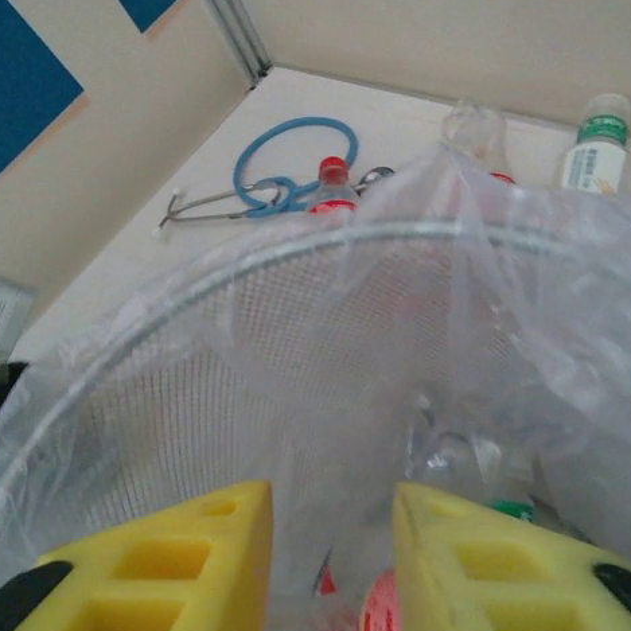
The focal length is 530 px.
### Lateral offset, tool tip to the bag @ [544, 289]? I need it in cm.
6 cm to the right

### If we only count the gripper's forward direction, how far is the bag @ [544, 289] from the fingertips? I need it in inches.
3 in

